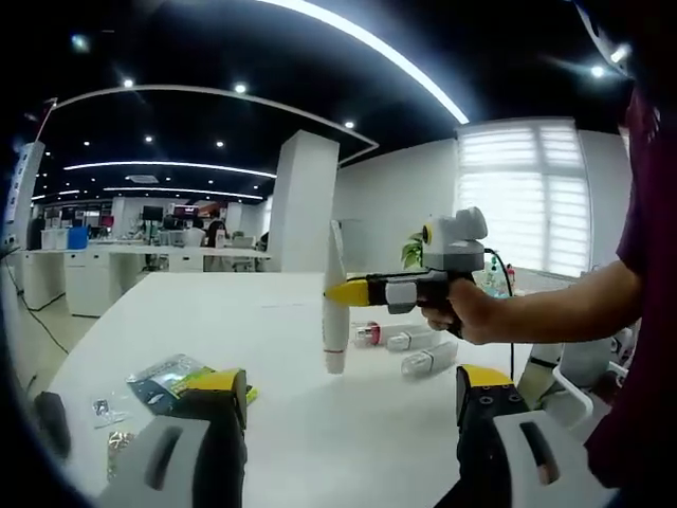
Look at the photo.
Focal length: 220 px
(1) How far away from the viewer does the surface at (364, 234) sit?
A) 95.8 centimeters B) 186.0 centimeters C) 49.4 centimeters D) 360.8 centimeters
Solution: D
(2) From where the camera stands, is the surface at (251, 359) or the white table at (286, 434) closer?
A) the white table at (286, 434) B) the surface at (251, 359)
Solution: A
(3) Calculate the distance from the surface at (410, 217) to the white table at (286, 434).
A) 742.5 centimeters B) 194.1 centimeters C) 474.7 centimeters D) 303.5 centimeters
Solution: D
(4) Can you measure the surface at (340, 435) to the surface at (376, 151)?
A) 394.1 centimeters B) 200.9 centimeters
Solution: A
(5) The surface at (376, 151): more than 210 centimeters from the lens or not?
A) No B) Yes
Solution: B
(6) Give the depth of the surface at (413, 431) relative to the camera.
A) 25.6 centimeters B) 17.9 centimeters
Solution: B
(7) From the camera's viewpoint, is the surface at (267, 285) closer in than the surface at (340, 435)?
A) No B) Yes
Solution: A
